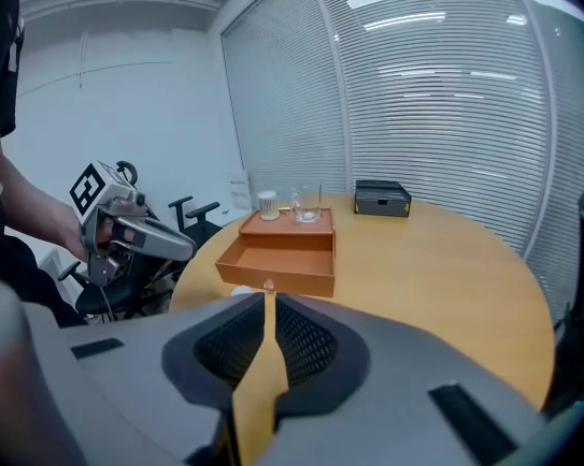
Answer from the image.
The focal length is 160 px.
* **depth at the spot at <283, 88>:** 90.2 cm
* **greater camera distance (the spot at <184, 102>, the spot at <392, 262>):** the spot at <184, 102>
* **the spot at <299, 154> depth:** 109.9 cm
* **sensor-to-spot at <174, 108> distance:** 104.6 cm
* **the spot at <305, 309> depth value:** 8.7 cm
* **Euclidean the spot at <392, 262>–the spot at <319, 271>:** 17.6 cm
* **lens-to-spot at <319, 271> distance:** 35.5 cm
